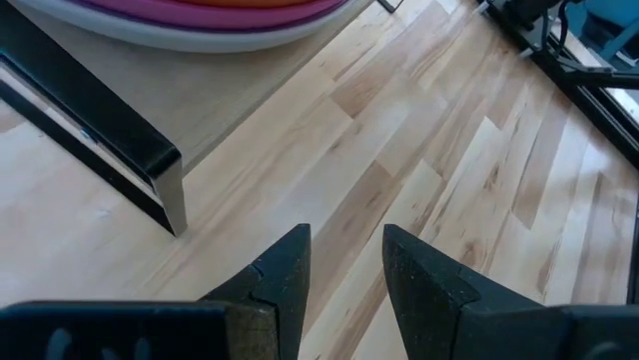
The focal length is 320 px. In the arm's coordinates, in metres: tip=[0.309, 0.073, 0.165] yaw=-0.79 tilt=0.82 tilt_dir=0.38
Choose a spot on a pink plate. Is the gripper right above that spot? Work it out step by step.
Pink plate: pixel (261, 20)
Where the gripper would land: (250, 284)
Error right in the picture ~ -0.039 m, after correcting for the viewing angle (in raw pixels, the point is right of the landing spot)
Error up in the picture ~ 0.074 m
Picture right, in the arm's axes = (cos(yaw), sin(yaw)) = (cos(-0.79), sin(-0.79)) = (0.704, -0.710)
Picture up, in the arm's axes = (-sin(yaw), cos(yaw)) = (0.710, 0.704)
Move = error right * picture right + error up * picture up = -0.039 * (0.704, -0.710) + 0.074 * (0.710, 0.704) = (0.025, 0.080) m
Goal = tip + move = (0.309, 0.073) + (0.025, 0.080) = (0.334, 0.153) m
Distance to move = sqrt(0.025**2 + 0.080**2) = 0.084 m
Lined up (within 0.02 m)? 0.084 >= 0.02, so no
